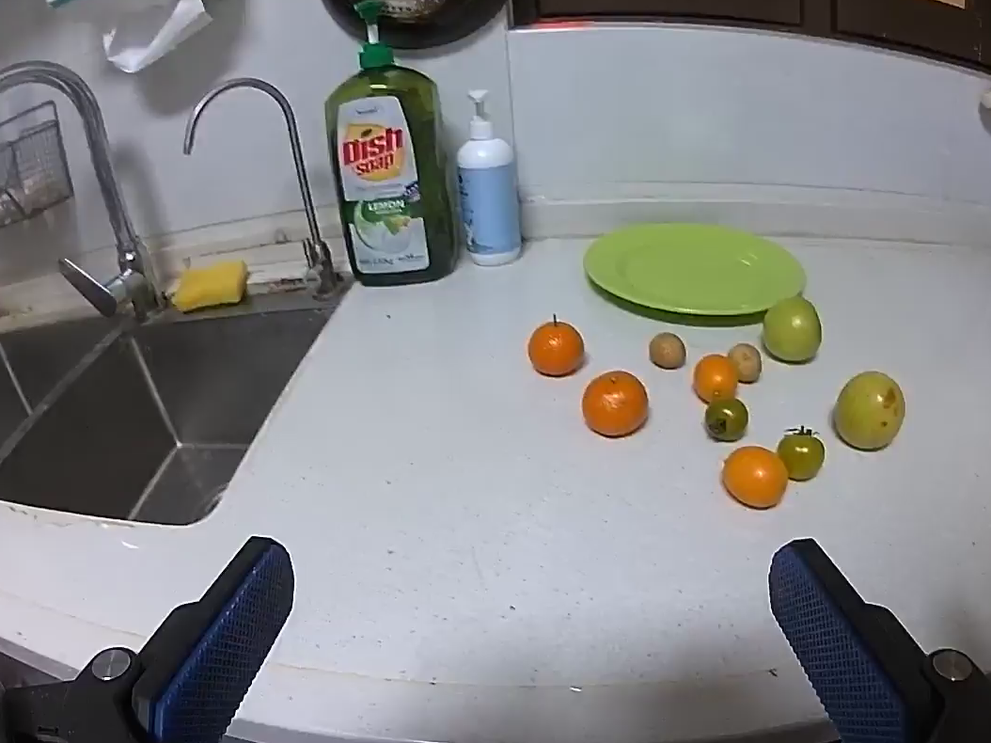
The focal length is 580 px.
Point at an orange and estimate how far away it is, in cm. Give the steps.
Pixel: (613, 403)
Opposite edges: (582, 403), (648, 403)
Span in the image = 648 - 582 = 66 px
Real span: about 4.1 cm
Distance = focal length * real span / span in the image = 580 * 4.1 / 66 = 36.0 cm
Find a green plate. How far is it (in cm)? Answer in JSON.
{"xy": [670, 267], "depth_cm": 57.2}
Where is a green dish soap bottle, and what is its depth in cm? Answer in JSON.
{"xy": [384, 110], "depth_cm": 48.3}
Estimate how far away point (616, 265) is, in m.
0.563
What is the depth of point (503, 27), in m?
0.546
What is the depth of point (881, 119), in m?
0.571
